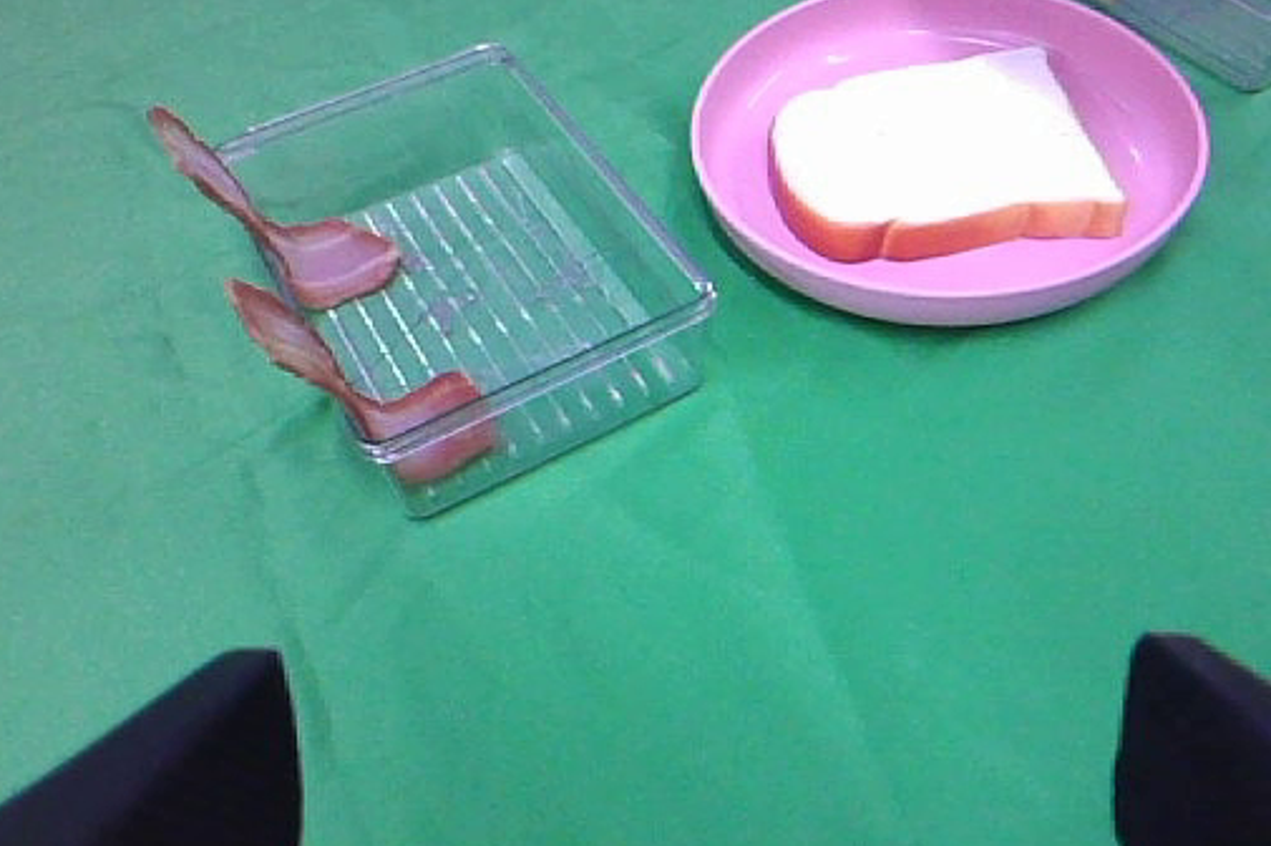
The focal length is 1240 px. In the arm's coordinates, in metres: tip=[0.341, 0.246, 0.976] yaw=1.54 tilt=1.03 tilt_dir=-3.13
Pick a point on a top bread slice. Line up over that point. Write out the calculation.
Top bread slice: at (912, 162)
Where the gripper would land: below the image
Gap right in the image ≈ 0.077 m
Gap up in the image ≈ 0.339 m
Image right, in the arm's axes = (cos(yaw), sin(yaw)) = (cos(1.54), sin(1.54)) = (0.031, 1.000)
Image up, in the arm's axes = (-sin(yaw), cos(yaw)) = (-1.000, 0.031)
Move = gap right × image right + gap up × image up = 0.077 × (0.031, 1.000) + 0.339 × (-1.000, 0.031) = (-0.337, 0.088) m
New position = tip + move = (0.341, 0.246) + (-0.337, 0.088) = (0.004, 0.334) m
Distance to move = √((-0.337)² + 0.088²) = 0.348 m
Lined up before moving (within 0.02 m)? 0.348 ≥ 0.02, so no
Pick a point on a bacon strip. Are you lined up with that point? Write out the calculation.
Bacon strip: at (335, 263)
Where the gripper would land: below the image
Gap right in the image ≈ -0.162 m
Gap up in the image ≈ 0.316 m
Image right, in the arm's axes = (cos(yaw), sin(yaw)) = (cos(1.54), sin(1.54)) = (0.031, 1.000)
Image up, in the arm's axes = (-sin(yaw), cos(yaw)) = (-1.000, 0.031)
Move = gap right × image right + gap up × image up = -0.162 × (0.031, 1.000) + 0.316 × (-1.000, 0.031) = (-0.321, -0.152) m
New position = tip + move = (0.341, 0.246) + (-0.321, -0.152) = (0.020, 0.094) m
Distance to move = √((-0.321)² + (-0.152)²) = 0.355 m
Lined up (within 0.02 m)? 0.355 ≥ 0.02, so no
